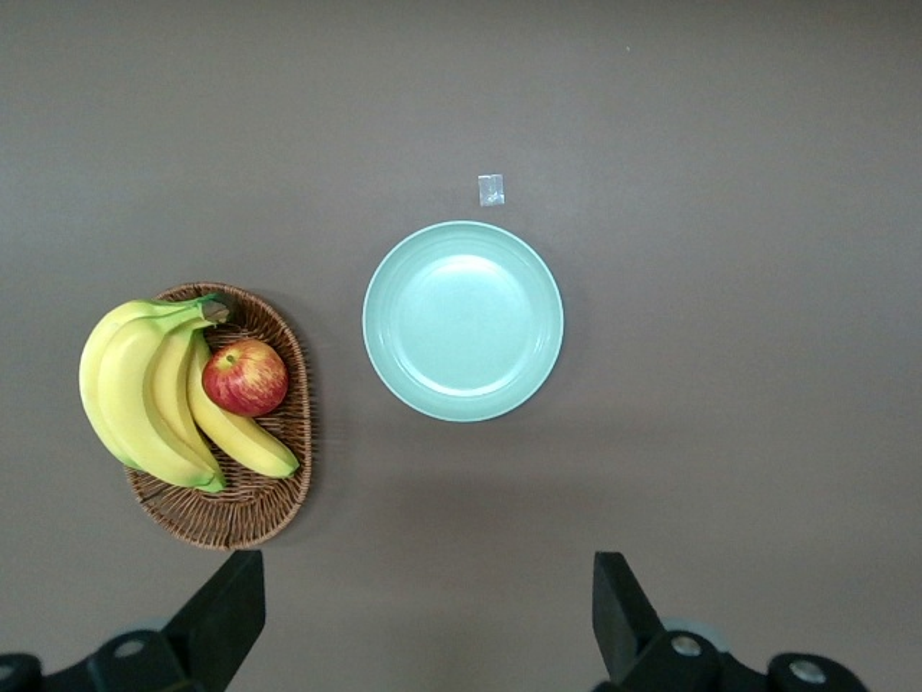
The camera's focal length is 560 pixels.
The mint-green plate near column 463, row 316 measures 19.5 cm across.
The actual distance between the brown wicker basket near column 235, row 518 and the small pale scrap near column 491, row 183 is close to 44.3 cm.
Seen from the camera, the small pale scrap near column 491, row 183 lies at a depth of 55.6 cm.
